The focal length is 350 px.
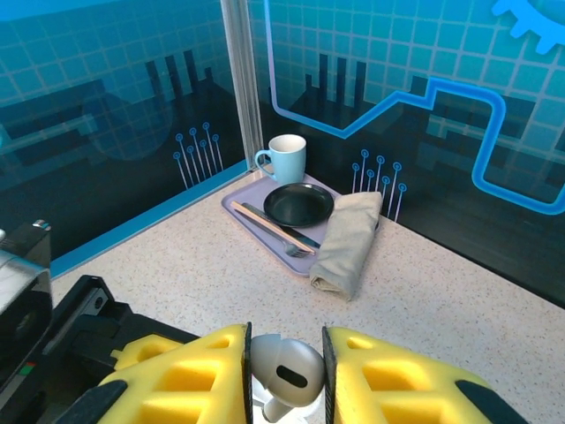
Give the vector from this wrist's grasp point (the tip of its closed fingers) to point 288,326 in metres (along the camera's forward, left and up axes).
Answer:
(0.451, -0.006, -0.140)

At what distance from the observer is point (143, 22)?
2.092 feet

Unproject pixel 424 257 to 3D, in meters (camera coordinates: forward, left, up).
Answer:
(0.634, -0.258, -0.077)

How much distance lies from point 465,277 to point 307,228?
0.986 ft

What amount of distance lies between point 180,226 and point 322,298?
1.155 feet

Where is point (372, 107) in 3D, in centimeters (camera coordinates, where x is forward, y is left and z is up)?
(62.8, -16.1, 19.7)

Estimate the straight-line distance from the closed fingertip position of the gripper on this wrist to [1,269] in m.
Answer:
0.093

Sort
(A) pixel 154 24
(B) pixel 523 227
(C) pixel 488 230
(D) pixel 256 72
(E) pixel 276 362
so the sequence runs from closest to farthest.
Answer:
(E) pixel 276 362 < (B) pixel 523 227 < (C) pixel 488 230 < (A) pixel 154 24 < (D) pixel 256 72

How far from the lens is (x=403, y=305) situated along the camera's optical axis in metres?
0.560

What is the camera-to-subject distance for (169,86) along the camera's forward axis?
0.724 metres

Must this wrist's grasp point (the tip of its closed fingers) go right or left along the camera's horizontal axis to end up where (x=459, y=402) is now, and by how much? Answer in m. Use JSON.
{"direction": "right", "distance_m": 0.027}

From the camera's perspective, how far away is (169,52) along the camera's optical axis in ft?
2.277

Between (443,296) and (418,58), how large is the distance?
1.246 feet

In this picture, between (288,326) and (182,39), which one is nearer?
(288,326)

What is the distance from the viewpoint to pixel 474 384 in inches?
2.37

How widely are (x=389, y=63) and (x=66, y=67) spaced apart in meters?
0.545

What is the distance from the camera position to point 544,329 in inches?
20.13

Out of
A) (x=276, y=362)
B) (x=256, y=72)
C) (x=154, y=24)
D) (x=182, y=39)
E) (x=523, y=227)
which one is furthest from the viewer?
(x=256, y=72)

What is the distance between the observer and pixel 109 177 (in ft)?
2.358

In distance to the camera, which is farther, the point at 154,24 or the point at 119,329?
the point at 154,24

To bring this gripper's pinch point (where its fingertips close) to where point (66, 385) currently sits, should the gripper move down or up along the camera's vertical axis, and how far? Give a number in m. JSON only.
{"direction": "down", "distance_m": 0.037}

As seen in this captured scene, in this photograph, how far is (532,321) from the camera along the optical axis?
52.2 cm

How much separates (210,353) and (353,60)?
63.1 centimetres

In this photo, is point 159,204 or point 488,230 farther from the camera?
point 159,204

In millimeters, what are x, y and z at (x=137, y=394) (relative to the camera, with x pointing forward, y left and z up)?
(58, 25, -30)

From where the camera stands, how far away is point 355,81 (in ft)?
2.055

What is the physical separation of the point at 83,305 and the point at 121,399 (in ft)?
0.447
